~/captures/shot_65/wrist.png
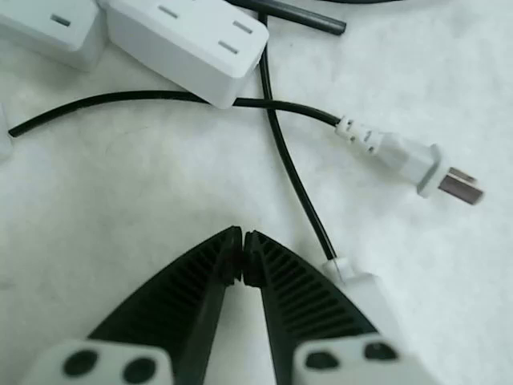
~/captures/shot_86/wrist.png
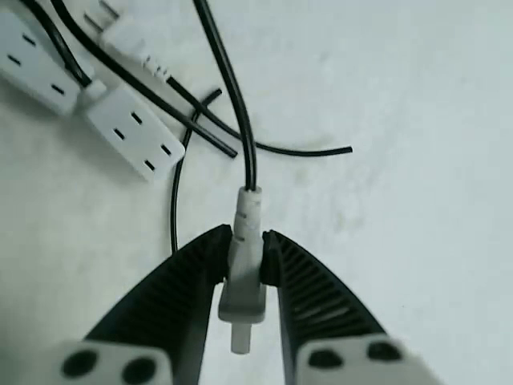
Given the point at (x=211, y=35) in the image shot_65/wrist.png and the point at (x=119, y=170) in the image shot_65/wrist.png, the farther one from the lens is the point at (x=119, y=170) in the image shot_65/wrist.png.
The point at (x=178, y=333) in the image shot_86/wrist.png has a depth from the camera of 84 mm.
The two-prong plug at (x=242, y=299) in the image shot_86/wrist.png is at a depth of 124 mm.
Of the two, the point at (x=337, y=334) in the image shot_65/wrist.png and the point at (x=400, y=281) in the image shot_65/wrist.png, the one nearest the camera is the point at (x=337, y=334) in the image shot_65/wrist.png.
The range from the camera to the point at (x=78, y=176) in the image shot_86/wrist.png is 203 mm.
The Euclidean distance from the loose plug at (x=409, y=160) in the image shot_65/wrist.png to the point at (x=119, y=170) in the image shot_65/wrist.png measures 107 mm.
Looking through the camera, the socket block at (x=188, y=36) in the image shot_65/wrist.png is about 117 mm away.
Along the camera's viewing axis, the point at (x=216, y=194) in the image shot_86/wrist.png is 227 mm out.
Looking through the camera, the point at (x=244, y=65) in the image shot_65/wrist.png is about 120 mm away.
